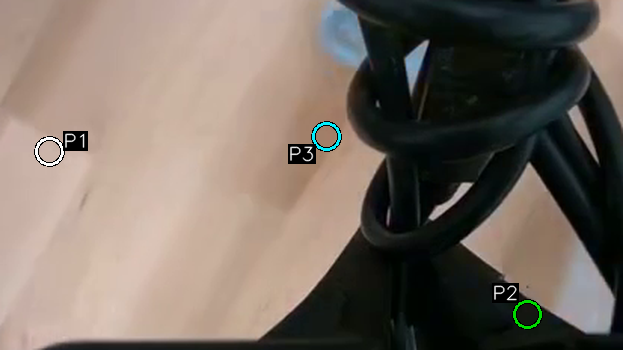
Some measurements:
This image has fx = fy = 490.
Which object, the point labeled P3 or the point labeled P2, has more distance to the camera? the point labeled P3
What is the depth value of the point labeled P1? 23.3 cm
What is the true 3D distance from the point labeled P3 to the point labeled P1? 12.8 cm
